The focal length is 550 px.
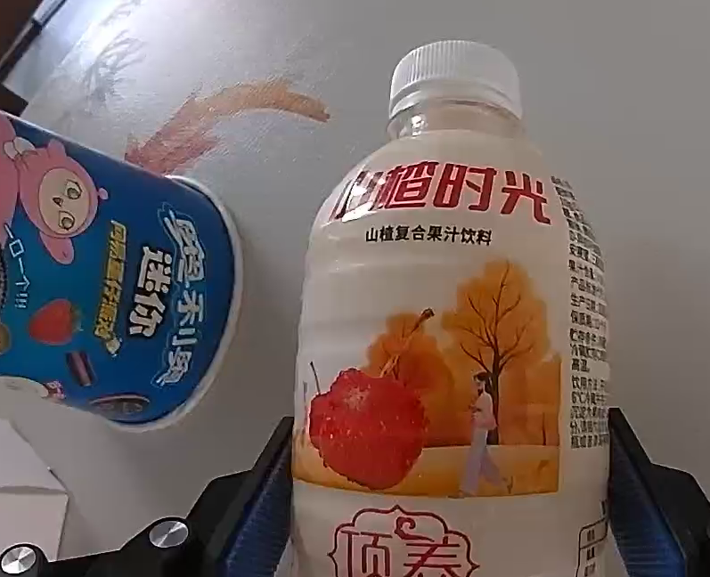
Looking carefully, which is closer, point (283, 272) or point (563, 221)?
point (563, 221)

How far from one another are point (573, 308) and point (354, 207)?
0.140ft

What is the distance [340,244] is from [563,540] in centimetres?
6.3

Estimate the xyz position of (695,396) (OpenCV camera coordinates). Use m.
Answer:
(0.084, 0.027, 0.115)

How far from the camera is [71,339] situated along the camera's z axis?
0.13 meters

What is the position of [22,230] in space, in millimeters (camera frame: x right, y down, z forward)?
(-82, -14, 115)

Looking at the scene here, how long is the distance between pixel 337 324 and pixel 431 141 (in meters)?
0.04

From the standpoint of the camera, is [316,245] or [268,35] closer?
[316,245]

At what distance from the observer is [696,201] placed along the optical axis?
0.410ft

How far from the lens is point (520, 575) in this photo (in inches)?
2.92

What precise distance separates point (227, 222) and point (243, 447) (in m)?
0.07

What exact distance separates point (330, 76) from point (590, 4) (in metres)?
0.09

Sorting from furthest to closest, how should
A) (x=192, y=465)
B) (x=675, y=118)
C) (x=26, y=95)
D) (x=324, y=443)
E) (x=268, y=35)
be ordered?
(x=26, y=95) > (x=268, y=35) > (x=192, y=465) > (x=675, y=118) > (x=324, y=443)

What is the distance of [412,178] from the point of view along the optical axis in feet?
0.31

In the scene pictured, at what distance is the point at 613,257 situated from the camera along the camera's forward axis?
0.13 m

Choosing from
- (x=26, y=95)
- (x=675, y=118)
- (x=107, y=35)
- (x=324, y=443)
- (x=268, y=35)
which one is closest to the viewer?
(x=324, y=443)

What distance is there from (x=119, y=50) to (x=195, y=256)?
6.68 inches

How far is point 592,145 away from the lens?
14.1 cm

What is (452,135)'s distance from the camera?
10.0cm

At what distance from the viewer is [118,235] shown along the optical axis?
0.14 meters

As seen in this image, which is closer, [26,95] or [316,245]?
[316,245]

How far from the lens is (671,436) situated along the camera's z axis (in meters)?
0.12

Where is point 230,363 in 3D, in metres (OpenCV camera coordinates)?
(-0.041, 0.024, 0.174)
